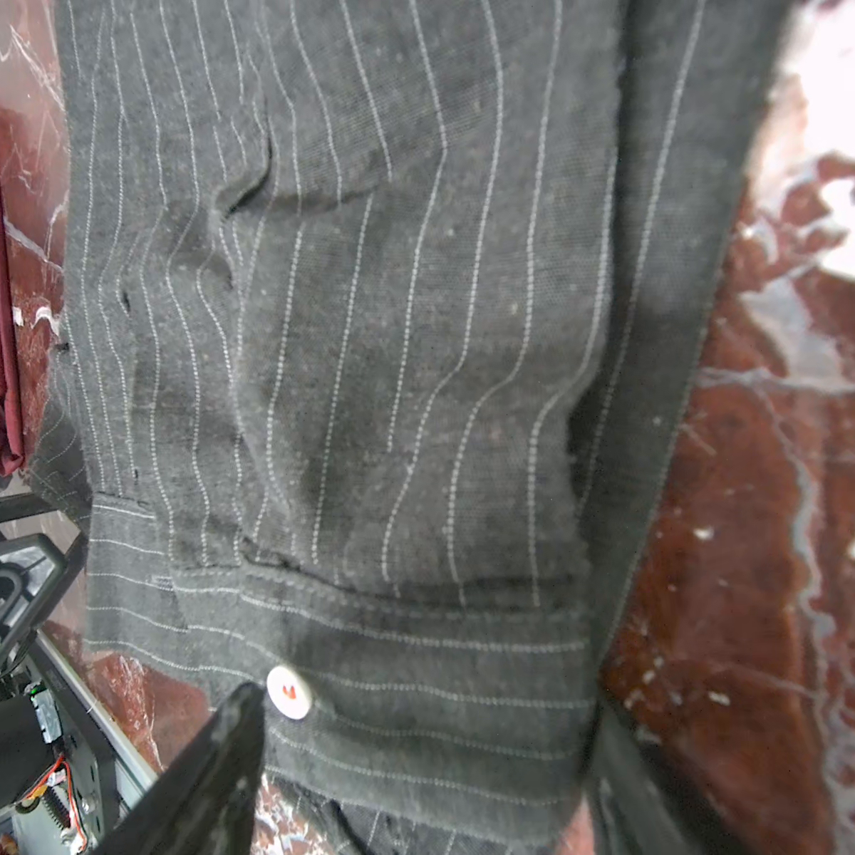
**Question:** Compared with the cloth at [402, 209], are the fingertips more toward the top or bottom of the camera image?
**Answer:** bottom

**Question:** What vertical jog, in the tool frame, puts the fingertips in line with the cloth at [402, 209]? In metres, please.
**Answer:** up 0.082 m

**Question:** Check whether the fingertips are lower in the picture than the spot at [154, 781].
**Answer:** no

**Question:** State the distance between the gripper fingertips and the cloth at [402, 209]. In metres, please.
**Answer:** 0.090 m

